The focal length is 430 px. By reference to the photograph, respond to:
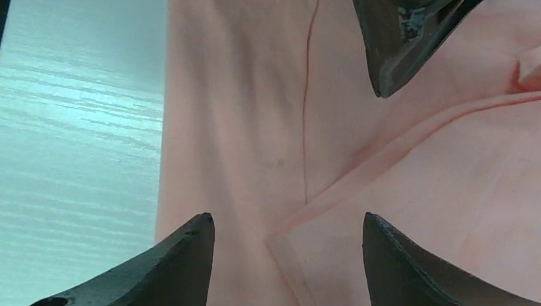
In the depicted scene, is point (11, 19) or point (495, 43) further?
point (495, 43)

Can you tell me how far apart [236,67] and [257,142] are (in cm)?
3.5

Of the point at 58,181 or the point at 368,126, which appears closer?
the point at 58,181

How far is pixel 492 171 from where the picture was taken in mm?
213

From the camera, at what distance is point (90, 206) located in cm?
17.8

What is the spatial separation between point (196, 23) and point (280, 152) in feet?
0.22

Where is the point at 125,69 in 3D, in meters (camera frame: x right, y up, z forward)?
(-0.061, 0.035, 0.188)

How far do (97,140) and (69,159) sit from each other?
13 mm

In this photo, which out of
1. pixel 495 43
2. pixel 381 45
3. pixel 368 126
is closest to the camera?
pixel 381 45

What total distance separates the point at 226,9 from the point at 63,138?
89mm

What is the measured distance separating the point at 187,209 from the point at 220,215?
0.55 inches

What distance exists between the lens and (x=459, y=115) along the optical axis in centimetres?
21.3

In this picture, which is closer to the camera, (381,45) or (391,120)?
(381,45)

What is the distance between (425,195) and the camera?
0.20 m

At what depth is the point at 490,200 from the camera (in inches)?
8.28

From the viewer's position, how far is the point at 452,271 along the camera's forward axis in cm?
9.1

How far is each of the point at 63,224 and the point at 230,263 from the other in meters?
0.07

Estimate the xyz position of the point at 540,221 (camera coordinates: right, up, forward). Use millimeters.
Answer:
(140, -35, 215)

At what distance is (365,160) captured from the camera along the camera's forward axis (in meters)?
0.20

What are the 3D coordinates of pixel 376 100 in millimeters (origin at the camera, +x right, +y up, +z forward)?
(51, 25, 206)

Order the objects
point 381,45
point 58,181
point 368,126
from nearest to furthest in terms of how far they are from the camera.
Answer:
point 381,45 → point 58,181 → point 368,126

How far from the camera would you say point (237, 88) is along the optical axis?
0.635 ft

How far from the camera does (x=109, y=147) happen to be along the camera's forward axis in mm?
182
